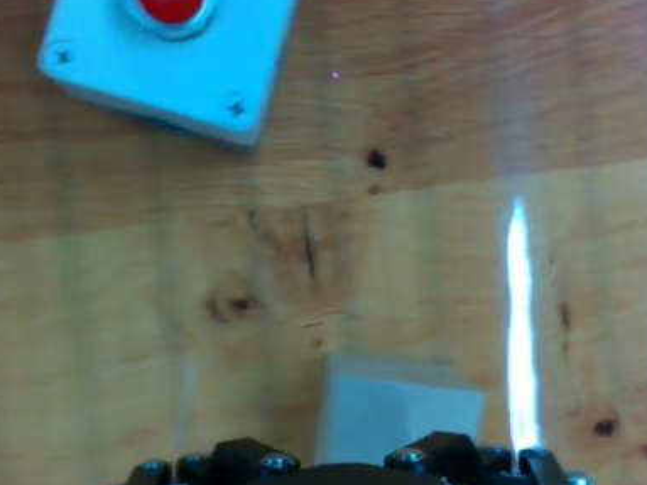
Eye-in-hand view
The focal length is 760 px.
distance from camera to the point at <26, 391>? Report lengths in inches.
Answer:
Approx. 13.5 inches
distance from camera to the point at <308, 411>? Report lengths in inches.
Answer:
Approx. 13.7 inches
distance from camera to the point at <614, 306>? Report lengths in inches.
Answer:
Approx. 14.1 inches
distance from camera to the point at <156, 44>? Report lengths in inches.
Answer:
Approx. 10.3 inches
distance from camera to the point at <350, 338>? Report lengths in inches.
Answer:
Approx. 13.8 inches
distance from camera to the point at <134, 239>? Report lengths in inches.
Answer:
Approx. 13.6 inches
What's the depth to the point at <86, 458>? Report lengths in inches.
Answer:
Approx. 13.5 inches
Calculate the distance from the point at <26, 391> to the point at <308, 411>. Report lengths in inches.
Answer:
Approx. 4.9 inches
